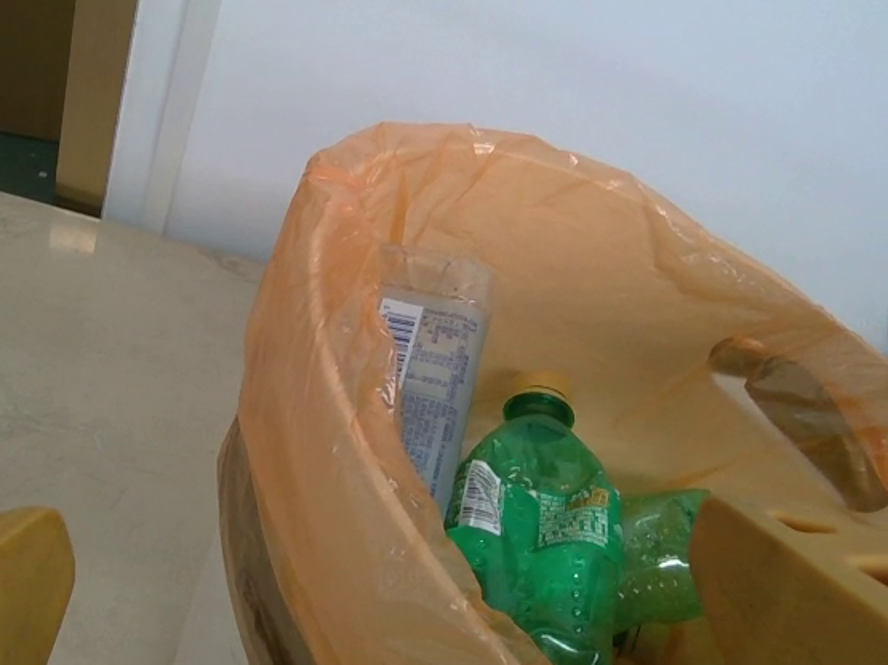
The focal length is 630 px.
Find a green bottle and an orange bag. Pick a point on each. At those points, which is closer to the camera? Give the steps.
Green bottle: pixel (658, 589), depth ≈ 25.8 cm
Orange bag: pixel (620, 296), depth ≈ 30.6 cm
Depths: 25.8 < 30.6
Closer to the camera: green bottle
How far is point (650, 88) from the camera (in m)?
0.577
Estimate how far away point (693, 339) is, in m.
0.300
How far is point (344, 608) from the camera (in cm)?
10.7
